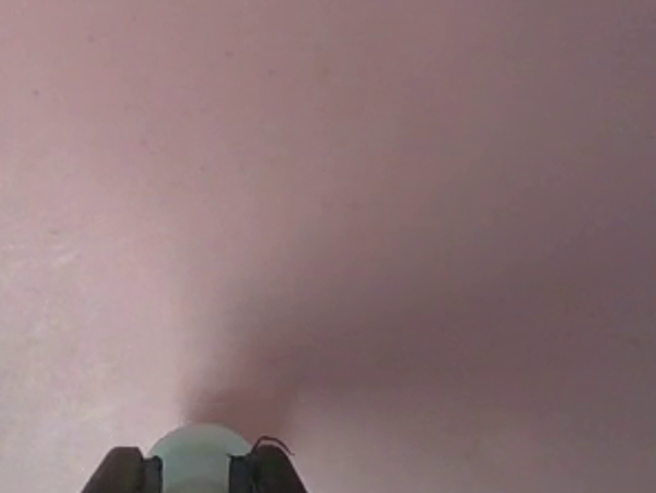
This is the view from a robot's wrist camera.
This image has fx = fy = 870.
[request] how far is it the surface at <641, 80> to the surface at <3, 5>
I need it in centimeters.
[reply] around 7.5 centimeters
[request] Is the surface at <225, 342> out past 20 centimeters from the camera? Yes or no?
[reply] no
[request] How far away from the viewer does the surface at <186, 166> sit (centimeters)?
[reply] around 10.4 centimeters
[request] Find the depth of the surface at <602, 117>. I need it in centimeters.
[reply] around 9.8 centimeters
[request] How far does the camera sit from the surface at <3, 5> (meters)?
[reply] around 0.102 meters
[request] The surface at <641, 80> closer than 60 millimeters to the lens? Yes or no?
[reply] no
